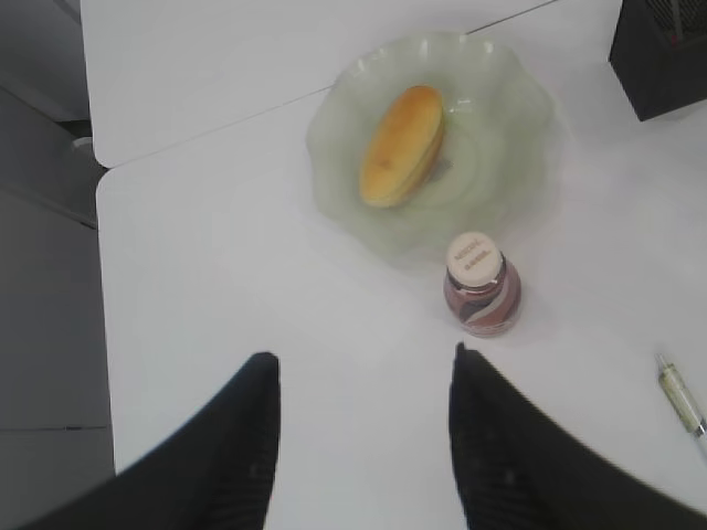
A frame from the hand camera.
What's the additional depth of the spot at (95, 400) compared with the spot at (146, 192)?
495 mm
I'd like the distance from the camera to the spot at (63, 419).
1028 mm
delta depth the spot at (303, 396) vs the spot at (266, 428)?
394 mm
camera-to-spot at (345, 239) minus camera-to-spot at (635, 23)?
104 mm
